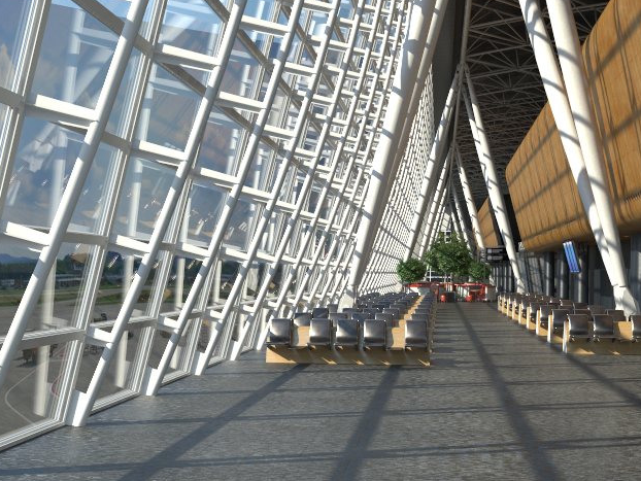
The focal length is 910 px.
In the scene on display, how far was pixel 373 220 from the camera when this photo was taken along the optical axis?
25311mm

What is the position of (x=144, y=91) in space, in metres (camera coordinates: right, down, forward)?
(-2.02, -1.70, 10.48)

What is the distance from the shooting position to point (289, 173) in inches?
814

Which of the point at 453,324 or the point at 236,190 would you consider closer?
the point at 236,190

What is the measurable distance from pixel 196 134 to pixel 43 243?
308cm

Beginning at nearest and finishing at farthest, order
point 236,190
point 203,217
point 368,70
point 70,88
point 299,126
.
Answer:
point 70,88
point 236,190
point 203,217
point 299,126
point 368,70

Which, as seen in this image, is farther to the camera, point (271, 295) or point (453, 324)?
point (453, 324)

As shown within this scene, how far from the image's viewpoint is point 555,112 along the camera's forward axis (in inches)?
1068

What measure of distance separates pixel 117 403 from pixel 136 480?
474 cm

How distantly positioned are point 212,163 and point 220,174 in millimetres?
1259

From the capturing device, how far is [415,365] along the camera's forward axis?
58.0 ft

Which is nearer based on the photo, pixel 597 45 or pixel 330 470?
pixel 330 470

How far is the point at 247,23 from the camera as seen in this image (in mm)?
13067

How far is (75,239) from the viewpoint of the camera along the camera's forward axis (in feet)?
31.2

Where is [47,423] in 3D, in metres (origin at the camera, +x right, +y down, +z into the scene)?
(-3.11, 2.09, 10.15)

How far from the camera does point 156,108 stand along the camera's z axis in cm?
1121

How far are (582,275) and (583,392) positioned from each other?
27033 mm

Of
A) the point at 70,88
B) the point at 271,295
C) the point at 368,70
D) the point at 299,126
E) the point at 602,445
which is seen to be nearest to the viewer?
the point at 70,88

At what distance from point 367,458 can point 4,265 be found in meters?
3.87

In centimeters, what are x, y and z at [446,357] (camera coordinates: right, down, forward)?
(267, 250, 1925)

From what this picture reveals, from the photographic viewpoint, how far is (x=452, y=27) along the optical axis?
4630 cm

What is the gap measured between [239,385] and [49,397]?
4622 mm

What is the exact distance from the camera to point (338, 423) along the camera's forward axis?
10692mm
